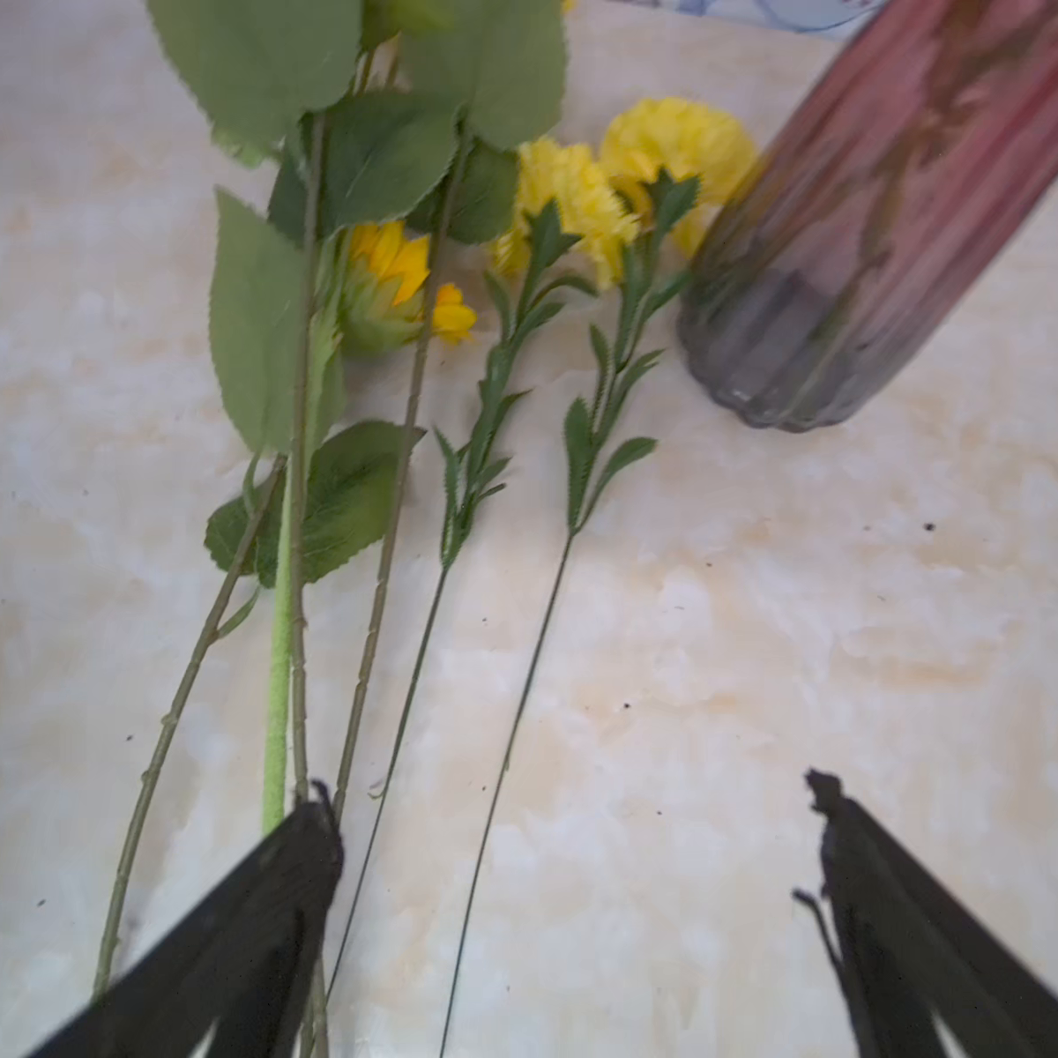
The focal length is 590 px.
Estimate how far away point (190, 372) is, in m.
0.27
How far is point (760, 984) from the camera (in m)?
0.23
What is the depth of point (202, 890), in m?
0.22
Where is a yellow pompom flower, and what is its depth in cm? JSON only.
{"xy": [680, 137], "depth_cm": 25.6}
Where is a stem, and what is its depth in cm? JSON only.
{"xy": [221, 600], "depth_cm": 22.6}
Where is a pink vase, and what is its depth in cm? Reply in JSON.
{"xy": [962, 100], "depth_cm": 15.9}
